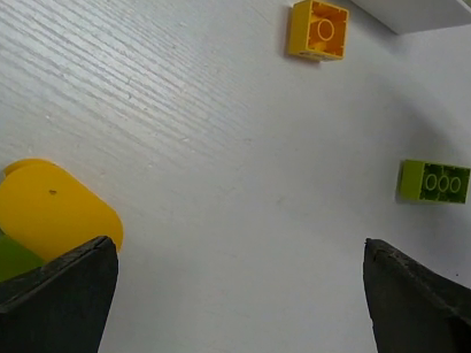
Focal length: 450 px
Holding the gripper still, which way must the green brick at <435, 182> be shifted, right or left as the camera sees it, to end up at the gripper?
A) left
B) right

A)

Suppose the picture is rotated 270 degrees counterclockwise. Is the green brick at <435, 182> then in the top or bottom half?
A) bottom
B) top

A)

